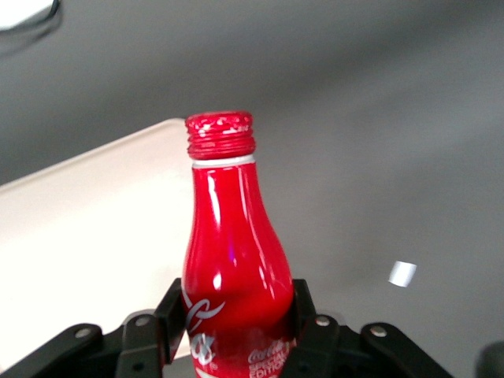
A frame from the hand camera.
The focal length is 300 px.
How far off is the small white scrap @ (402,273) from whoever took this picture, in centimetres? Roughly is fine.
Roughly 35 centimetres.

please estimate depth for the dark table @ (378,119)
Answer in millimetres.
Looks like 322 millimetres.

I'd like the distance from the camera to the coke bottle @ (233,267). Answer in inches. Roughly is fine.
The camera is 4 inches from the coke bottle @ (233,267).

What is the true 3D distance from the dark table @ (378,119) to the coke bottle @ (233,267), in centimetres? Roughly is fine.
27 centimetres

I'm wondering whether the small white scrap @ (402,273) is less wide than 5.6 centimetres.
yes

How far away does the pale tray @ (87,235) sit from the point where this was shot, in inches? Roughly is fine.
That's 14 inches.

